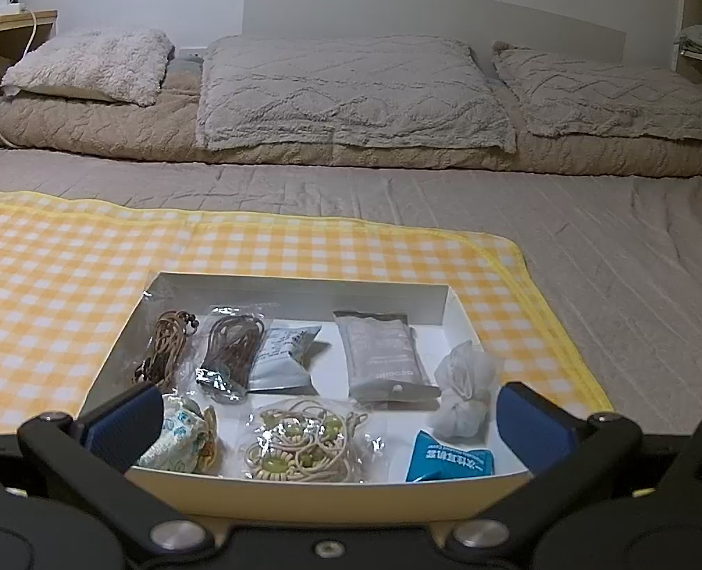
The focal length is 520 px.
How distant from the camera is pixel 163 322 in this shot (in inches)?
18.89

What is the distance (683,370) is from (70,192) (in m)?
0.962

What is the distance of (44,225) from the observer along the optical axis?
0.688m

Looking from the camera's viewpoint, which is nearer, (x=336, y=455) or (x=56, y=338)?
(x=336, y=455)

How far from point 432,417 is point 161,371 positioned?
9.23 inches

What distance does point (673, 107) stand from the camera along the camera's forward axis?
1.134 m

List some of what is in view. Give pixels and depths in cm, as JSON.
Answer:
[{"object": "grey pouch", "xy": [383, 356], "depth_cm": 46.8}, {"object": "small blue packet", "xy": [452, 464], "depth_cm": 36.5}, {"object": "shallow white cardboard box", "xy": [435, 308], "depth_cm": 55.8}]

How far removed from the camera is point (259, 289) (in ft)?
1.765

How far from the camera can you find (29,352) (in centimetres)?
45.1

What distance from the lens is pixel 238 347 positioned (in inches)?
18.78

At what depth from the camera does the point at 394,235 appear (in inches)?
30.13

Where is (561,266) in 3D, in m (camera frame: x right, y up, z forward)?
(0.311, 0.025, 0.723)

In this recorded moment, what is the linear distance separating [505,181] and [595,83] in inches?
17.35

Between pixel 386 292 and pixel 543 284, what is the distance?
260mm

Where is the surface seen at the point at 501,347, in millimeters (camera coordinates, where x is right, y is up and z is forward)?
(162, -69, 542)

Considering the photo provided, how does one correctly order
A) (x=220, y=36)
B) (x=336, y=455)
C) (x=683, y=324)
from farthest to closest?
(x=220, y=36) → (x=683, y=324) → (x=336, y=455)

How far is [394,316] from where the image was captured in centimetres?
55.3

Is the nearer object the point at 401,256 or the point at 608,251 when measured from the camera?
the point at 401,256
